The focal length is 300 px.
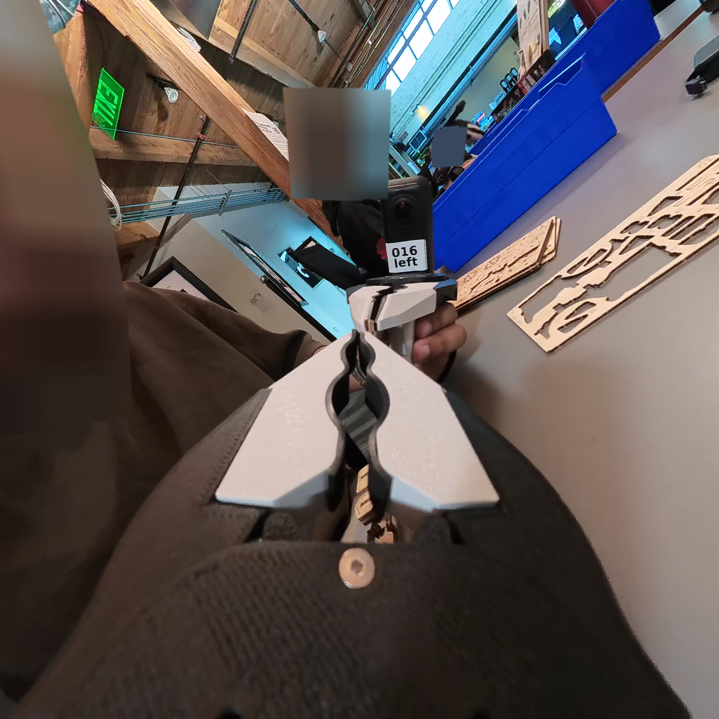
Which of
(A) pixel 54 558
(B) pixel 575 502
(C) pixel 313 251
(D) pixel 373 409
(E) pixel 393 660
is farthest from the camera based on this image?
(C) pixel 313 251

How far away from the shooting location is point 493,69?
189.17 inches

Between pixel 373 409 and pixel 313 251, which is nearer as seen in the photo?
pixel 373 409

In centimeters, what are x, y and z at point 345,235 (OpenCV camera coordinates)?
(-4.9, -44.5, 108.4)

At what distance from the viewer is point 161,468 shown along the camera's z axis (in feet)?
0.986

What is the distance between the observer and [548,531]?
59 millimetres

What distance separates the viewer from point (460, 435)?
79 millimetres

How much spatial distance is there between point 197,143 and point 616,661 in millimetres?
4705

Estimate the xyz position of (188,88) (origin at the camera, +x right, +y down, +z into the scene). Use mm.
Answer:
(-972, -1546, 1719)

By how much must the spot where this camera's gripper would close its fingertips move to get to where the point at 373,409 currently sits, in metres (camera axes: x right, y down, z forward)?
(0.005, 0.032, -0.045)

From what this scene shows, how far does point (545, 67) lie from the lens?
780 mm

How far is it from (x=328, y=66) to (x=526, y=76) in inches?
228.26

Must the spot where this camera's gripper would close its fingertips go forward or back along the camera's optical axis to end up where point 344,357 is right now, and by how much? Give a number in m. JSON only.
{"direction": "back", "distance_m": 0.039}

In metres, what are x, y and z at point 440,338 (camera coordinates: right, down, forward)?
(0.068, -0.018, 0.256)

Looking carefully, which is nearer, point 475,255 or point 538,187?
point 538,187

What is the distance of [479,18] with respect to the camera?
451.1 cm

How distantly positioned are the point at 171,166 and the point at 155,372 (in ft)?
15.273

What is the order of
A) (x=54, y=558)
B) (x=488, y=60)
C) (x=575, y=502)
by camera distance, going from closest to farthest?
(x=575, y=502) < (x=54, y=558) < (x=488, y=60)

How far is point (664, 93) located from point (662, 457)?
1.673 feet

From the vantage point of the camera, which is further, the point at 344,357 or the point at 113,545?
the point at 113,545

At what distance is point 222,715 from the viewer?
3.7 cm

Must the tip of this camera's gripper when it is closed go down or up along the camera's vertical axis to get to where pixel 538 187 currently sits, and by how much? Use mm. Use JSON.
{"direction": "up", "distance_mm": 237}

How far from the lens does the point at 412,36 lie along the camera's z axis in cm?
492.1

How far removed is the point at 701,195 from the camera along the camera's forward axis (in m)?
0.197

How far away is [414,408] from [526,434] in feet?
0.393

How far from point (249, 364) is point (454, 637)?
16.57 inches

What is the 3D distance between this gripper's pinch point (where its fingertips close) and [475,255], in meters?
0.436
